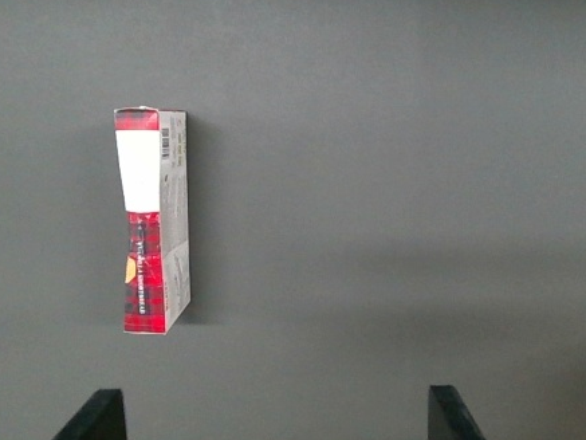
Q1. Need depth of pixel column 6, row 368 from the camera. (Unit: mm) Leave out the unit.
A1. 591

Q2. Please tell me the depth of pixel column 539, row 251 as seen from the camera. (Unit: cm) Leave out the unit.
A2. 54.1

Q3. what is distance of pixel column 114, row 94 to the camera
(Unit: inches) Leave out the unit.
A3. 20.6

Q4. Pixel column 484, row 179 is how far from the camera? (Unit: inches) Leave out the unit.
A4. 20.8

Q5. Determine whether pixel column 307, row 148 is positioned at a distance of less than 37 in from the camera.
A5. yes

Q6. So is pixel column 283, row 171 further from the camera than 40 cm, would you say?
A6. yes

